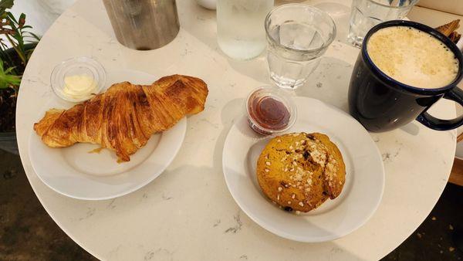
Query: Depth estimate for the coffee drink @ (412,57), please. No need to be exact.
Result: Around 0.45 meters.
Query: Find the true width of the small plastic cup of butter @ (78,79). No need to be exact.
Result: Best guess: 0.06 meters.
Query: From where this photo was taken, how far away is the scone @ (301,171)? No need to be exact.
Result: Around 0.42 meters.
